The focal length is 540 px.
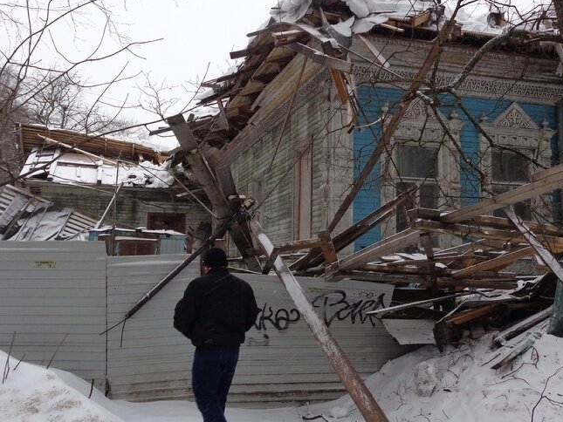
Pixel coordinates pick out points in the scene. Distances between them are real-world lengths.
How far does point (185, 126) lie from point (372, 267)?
108 inches

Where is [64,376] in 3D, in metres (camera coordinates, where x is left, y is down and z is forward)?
(2.32, 1.77, 5.83)

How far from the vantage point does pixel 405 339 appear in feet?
21.8

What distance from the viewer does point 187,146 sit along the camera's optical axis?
5081 millimetres

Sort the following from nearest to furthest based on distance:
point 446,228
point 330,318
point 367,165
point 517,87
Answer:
point 446,228 < point 367,165 < point 330,318 < point 517,87

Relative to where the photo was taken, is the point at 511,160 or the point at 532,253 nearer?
the point at 532,253

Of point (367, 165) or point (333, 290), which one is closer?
point (367, 165)

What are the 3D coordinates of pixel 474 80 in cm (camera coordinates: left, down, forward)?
(-357, -242, 1003)

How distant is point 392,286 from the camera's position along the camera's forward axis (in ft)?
23.3

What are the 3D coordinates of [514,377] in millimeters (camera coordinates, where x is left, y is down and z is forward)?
(-2147, 1538, 4943)

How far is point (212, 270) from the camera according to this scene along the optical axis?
451 centimetres

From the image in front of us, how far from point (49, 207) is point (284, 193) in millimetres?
7506

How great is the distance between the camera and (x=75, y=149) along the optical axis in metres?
4.15

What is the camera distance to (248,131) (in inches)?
519

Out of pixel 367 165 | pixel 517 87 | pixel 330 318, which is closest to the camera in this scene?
pixel 367 165

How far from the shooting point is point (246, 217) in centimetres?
575

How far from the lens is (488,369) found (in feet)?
17.2

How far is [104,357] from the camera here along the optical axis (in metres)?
6.43

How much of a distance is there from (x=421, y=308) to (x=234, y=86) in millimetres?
5812

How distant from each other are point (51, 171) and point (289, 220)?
377 inches

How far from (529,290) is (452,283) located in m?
0.99

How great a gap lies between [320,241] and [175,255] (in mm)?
1984

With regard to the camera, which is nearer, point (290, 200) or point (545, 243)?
point (545, 243)
